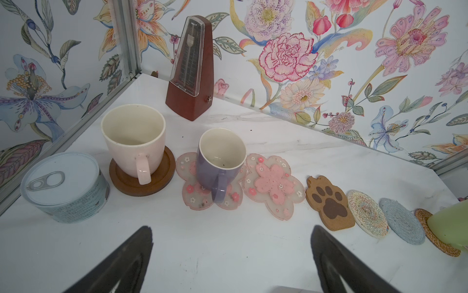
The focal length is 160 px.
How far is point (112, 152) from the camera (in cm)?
23.2
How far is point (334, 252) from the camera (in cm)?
7.5
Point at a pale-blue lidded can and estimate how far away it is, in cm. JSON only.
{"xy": [63, 187], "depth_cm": 20.8}
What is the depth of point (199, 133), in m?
0.409
